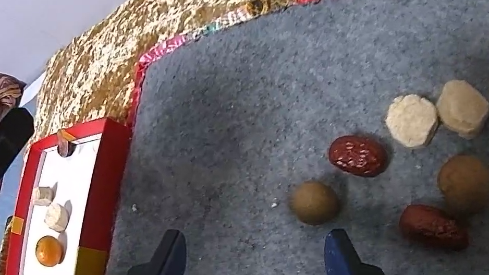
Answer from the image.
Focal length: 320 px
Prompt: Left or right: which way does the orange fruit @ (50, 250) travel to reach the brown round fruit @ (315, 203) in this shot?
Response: right

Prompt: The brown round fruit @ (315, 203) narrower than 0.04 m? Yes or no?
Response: yes

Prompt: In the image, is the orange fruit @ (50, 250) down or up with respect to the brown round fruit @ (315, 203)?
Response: down

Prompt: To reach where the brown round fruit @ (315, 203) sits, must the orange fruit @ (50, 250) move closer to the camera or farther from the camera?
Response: closer

